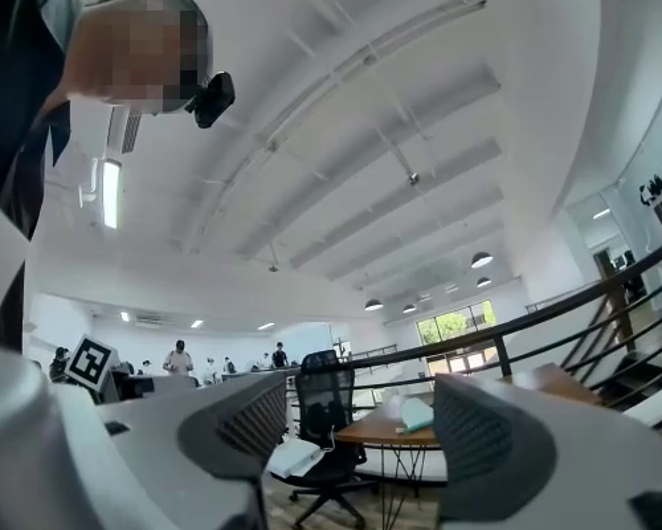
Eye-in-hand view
Q: Next, the distance between point <393, 125> and point <204, 270>. Measure in feet.
A: 14ft.
Q: Next, the distance between point <276, 313> and point <487, 109>. Measure in feet.
A: 19ft.
Q: Next, the distance between point <388, 154> and point <260, 121>. Measure in feet.
A: 6ft.
